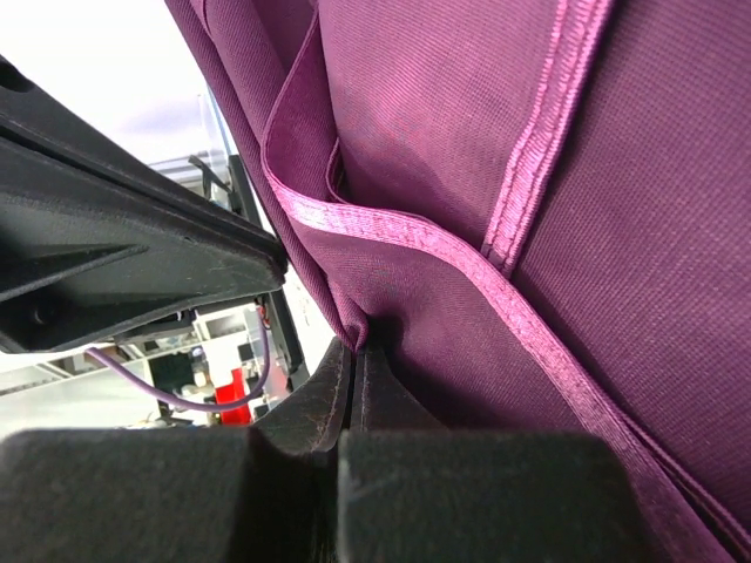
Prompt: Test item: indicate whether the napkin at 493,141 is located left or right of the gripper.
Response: The side of the gripper that the napkin at 493,141 is on is the right.

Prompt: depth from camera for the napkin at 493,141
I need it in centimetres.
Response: The depth of the napkin at 493,141 is 7.3 centimeters.

